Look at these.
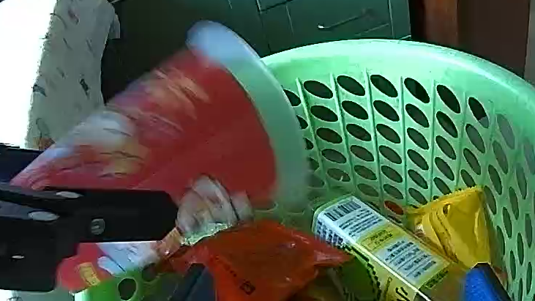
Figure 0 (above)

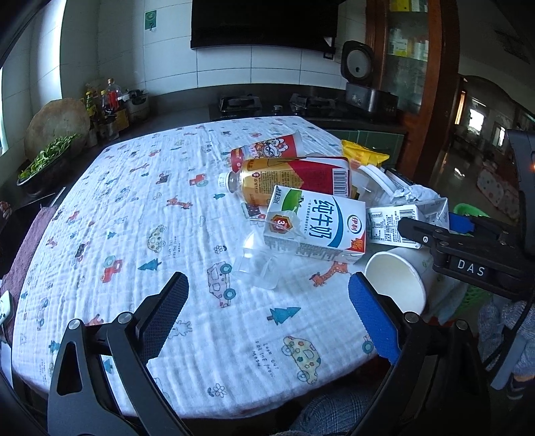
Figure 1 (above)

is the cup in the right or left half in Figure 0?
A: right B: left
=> B
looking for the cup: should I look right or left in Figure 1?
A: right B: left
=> A
